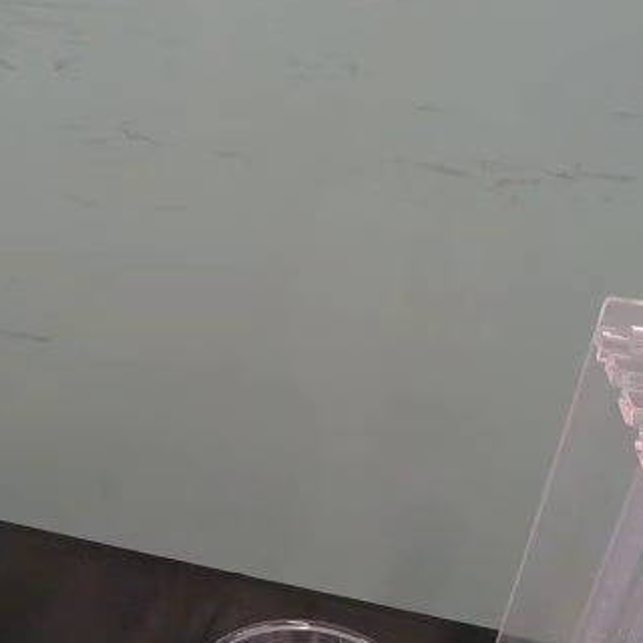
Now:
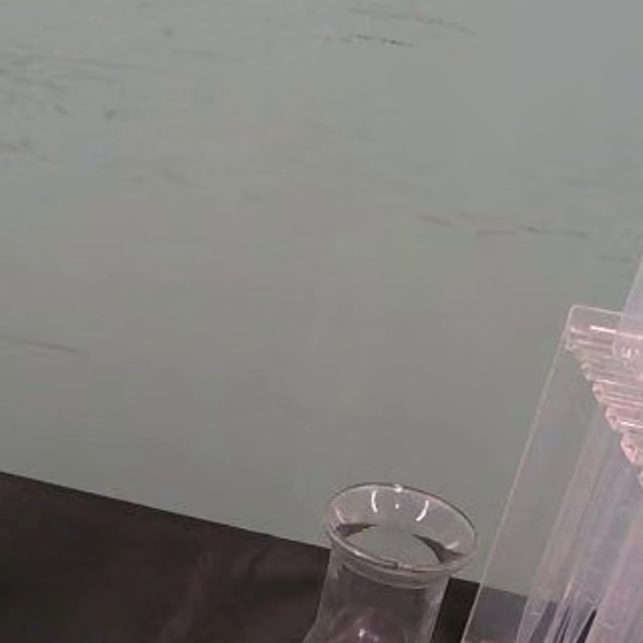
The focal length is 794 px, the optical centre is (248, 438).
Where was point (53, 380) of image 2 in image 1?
[25, 373]
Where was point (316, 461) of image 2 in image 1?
[321, 453]
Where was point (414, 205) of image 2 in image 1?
[420, 154]
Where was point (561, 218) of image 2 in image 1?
[599, 160]
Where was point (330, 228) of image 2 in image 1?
[321, 186]
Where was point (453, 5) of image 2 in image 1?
out of view
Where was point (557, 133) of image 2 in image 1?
[592, 55]
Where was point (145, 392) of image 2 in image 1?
[126, 383]
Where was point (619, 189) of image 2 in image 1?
out of view
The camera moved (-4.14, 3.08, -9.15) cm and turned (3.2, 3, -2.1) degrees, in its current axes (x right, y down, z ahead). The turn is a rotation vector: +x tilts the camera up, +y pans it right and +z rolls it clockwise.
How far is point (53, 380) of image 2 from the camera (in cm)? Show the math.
Match in image 1: (25, 373)
Lens distortion: small
Without the rotation = (25, 373) rotated by (-3.2, -3, 2.1) degrees = (-18, 408)
Disparity in x = -18 − 53 = -71 px
Pixels from centre = -18 − 248 = -266 px
Depth = (focal length × move right − pixels from centre × move ahead) ÷ disparity = (794 × (-4.14) − (-266) × (-9.15)) ÷ (-71) = (-3287.16 − 2433.9) ÷ (-71) = -5721.06 ÷ (-71) = 80.6 cm
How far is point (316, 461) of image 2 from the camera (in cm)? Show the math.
Match in image 1: (321, 453)
Lens distortion: small
Without the rotation = (321, 453) rotated by (-3.2, -3, 2.1) degrees = (278, 499)
Disparity in x = 278 − 316 = -38 px
Pixels from centre = 278 − 248 = 30 px
Depth = (focal length × move right − pixels from centre × move ahead) ÷ disparity = (794 × (-4.14) − 30 × (-9.15)) ÷ (-38) = (-3287.16 − (-274.5)) ÷ (-38) = -3012.66 ÷ (-38) = 79.3 cm
